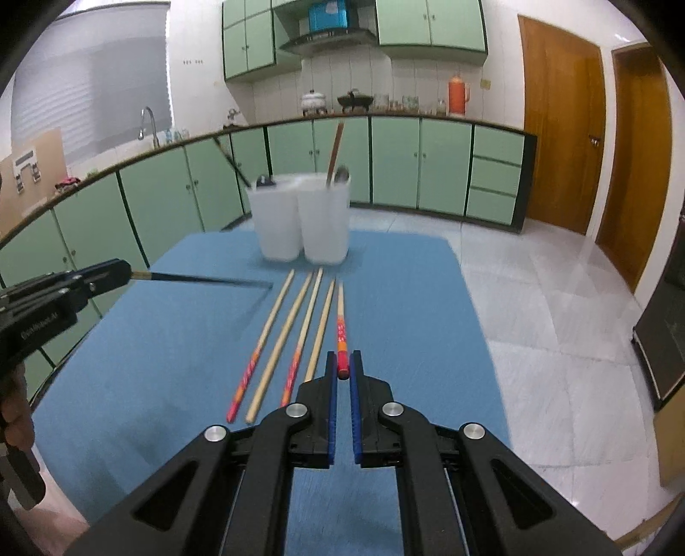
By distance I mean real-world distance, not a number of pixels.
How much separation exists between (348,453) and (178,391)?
0.176 meters

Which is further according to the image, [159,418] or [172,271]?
[172,271]

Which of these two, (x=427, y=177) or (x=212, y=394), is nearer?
(x=212, y=394)

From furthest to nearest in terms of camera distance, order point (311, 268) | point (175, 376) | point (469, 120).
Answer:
point (469, 120)
point (311, 268)
point (175, 376)

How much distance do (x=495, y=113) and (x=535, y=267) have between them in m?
1.374

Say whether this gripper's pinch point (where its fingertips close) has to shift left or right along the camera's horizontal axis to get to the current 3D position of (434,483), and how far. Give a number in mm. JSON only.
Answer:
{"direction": "right", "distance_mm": 19}

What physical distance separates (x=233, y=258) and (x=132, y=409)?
0.993 feet

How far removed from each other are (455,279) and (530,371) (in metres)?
0.712

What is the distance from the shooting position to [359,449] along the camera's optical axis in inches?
2.39

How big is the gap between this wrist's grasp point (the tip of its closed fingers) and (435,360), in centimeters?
14.5

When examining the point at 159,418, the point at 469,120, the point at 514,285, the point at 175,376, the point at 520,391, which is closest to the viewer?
the point at 159,418

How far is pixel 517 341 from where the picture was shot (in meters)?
0.850

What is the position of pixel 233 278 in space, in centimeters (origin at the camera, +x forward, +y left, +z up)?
(37.3, 16.4, 2.0)

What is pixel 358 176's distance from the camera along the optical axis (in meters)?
1.877

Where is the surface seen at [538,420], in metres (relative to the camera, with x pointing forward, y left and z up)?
(0.580, -0.616, -0.406)

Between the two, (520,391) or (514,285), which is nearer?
(520,391)

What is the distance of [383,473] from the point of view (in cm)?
15.6

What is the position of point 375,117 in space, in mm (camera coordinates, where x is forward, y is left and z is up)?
(1537, -231, 1219)

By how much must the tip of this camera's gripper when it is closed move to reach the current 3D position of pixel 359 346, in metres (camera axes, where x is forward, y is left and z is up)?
(0.131, -0.016, -0.018)

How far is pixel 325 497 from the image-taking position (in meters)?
0.143

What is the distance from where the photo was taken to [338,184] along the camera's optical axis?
12.59 inches

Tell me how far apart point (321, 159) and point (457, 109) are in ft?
3.649

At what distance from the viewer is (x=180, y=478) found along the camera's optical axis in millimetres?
42

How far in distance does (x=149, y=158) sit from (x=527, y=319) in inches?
82.33

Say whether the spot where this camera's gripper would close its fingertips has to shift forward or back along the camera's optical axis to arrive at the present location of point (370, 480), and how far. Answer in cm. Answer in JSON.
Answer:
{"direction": "forward", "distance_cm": 2.3}

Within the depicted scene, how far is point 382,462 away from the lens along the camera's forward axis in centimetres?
6.2

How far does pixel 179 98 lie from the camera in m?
1.422
